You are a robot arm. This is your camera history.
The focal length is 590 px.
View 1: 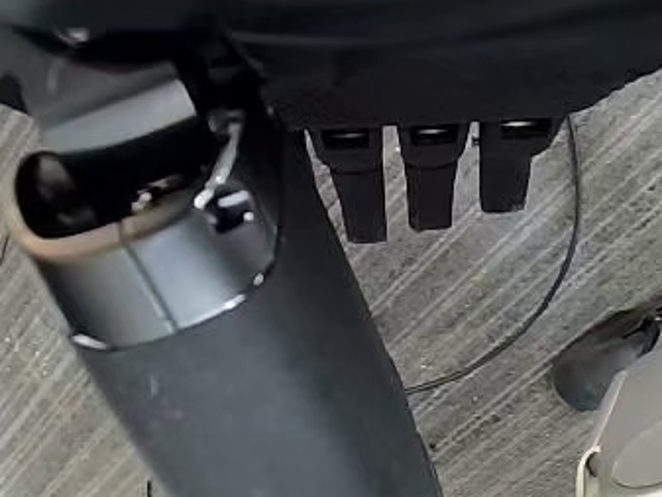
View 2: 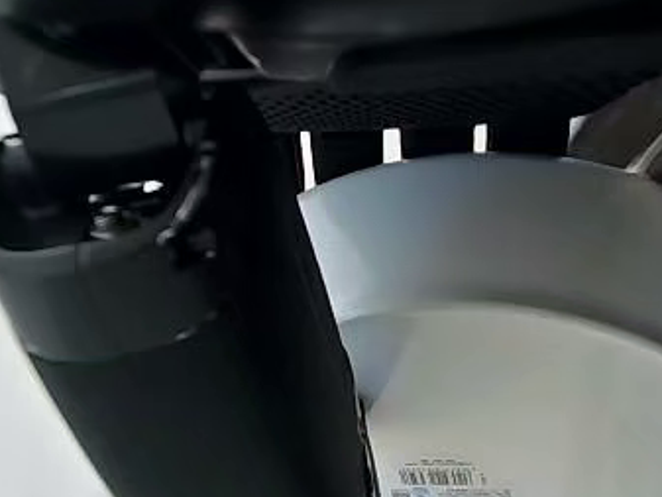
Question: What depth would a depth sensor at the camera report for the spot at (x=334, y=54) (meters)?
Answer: 0.055

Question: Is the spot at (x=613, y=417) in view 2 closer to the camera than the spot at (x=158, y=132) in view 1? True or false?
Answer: False.

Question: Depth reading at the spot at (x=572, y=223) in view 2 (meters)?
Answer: 0.087

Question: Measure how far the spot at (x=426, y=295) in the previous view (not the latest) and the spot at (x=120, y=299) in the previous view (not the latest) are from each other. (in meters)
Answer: 0.592

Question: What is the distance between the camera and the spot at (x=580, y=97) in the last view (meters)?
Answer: 0.072

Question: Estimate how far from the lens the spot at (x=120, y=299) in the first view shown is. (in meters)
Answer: 0.064

